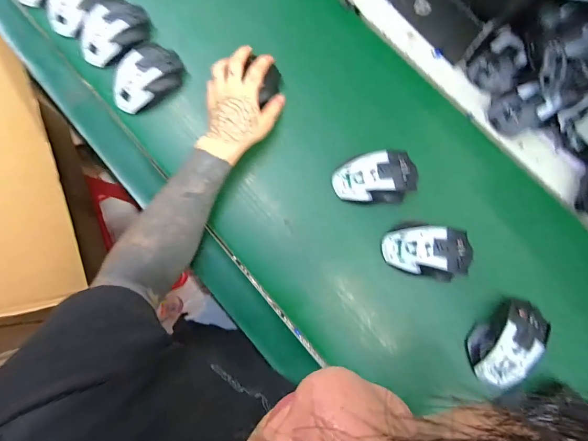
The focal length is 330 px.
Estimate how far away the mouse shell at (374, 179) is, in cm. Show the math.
Endpoints: (331, 176), (418, 176)
Physical size ≈ 12.1 cm
Size in the image = 418 − 331 = 87 px
Distance from the camera = focal length × physical size / size in the image = 330 × 12.1 / 87 = 45.9 cm
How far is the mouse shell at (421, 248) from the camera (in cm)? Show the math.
Endpoints: (381, 240), (472, 259)
Physical size ≈ 12.5 cm
Size in the image = √((472 − 381)² + (259 − 240)²) = 93 px
Distance from the camera = focal length × physical size / size in the image = 330 × 12.5 / 93 = 44.4 cm
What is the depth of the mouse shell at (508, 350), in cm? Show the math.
Endpoints: (474, 374), (541, 313)
Physical size ≈ 11.5 cm
Size in the image = √((541 − 474)² + (374 − 313)²) = 91 px
Distance from the camera = focal length × physical size / size in the image = 330 × 11.5 / 91 = 41.7 cm
